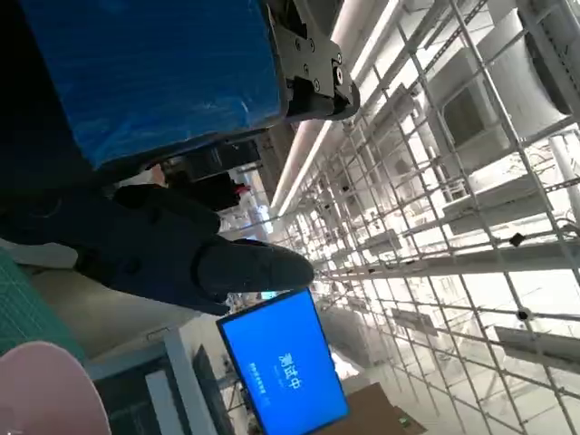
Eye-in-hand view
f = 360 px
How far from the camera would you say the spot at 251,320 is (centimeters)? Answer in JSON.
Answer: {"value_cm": 125.5}
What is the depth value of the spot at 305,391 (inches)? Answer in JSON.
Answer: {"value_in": 50.3}
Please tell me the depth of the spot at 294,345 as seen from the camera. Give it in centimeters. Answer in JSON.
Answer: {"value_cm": 128.3}
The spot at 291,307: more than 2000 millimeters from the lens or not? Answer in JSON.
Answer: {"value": false}
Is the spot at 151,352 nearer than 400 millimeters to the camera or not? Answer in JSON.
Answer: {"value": false}
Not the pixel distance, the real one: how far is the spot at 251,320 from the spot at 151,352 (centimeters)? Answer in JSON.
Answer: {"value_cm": 34.1}
